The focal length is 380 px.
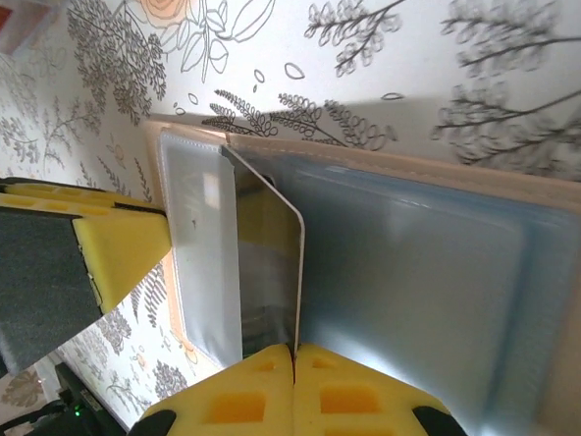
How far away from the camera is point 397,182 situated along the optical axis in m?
0.09

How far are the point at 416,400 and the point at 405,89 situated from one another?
0.200 feet

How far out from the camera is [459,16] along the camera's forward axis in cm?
7.1

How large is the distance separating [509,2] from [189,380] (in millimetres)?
209

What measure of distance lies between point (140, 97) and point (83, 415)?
0.35 m

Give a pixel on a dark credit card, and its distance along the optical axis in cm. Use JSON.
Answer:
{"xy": [266, 268], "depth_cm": 12.1}

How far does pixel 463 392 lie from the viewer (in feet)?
0.28

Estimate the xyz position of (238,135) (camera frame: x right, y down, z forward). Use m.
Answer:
(-0.016, -0.026, 0.121)

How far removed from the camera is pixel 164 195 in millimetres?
156

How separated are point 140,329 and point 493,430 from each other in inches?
8.07

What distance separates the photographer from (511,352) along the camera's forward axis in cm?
7.7

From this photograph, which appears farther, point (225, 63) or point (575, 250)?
point (225, 63)

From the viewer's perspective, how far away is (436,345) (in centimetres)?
8.8

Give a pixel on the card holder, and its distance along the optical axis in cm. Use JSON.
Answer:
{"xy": [413, 268], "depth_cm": 8.7}

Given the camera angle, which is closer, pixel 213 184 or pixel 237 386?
pixel 237 386

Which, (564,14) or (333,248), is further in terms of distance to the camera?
(333,248)

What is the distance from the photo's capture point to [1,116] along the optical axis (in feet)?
1.04

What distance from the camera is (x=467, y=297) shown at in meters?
0.08

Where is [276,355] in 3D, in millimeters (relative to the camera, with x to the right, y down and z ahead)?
(-3, 30, 83)
